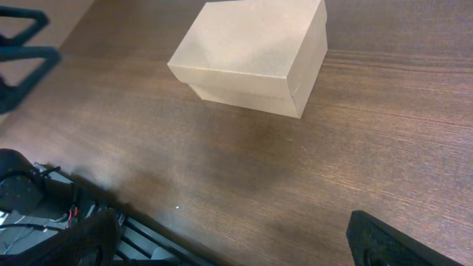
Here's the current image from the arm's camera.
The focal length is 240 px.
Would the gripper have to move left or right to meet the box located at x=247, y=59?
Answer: Right
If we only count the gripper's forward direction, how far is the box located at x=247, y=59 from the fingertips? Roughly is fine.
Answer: 10 in
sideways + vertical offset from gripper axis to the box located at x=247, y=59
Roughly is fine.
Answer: 1 in right; 1 in up
